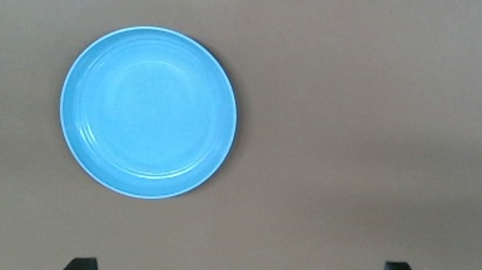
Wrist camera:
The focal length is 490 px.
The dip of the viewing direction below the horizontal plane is 77°.
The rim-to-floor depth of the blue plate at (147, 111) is 0.6 inches.
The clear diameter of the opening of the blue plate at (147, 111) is 7.4 inches.
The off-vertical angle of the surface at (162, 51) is 81°.
